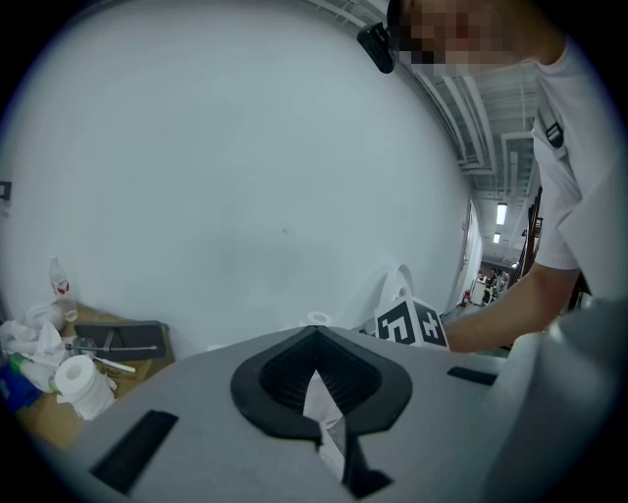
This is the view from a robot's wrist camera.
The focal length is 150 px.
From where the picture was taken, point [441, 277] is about 140 centimetres away.
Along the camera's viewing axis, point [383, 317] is 17 centimetres out.
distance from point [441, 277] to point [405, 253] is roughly 104 centimetres
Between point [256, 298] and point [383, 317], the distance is 45 centimetres.
